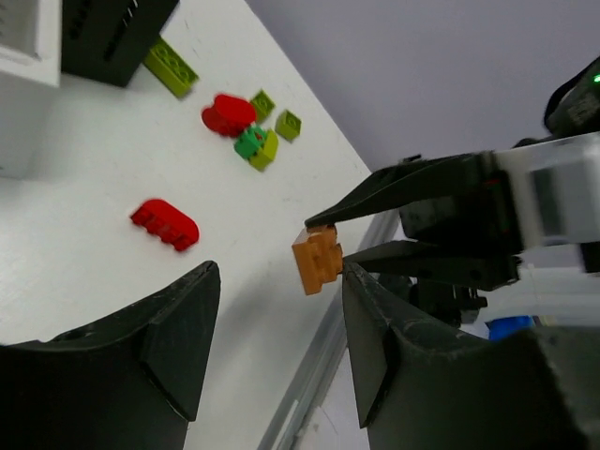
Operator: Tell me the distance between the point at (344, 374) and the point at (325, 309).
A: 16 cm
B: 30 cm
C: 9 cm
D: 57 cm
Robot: C: 9 cm
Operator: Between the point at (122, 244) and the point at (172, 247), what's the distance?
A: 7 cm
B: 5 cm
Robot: B: 5 cm
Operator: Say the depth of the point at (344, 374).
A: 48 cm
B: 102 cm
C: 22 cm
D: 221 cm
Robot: A: 48 cm
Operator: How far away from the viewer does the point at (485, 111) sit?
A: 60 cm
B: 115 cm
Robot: A: 60 cm
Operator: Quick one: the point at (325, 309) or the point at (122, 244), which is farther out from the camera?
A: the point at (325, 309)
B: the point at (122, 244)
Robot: A: the point at (325, 309)
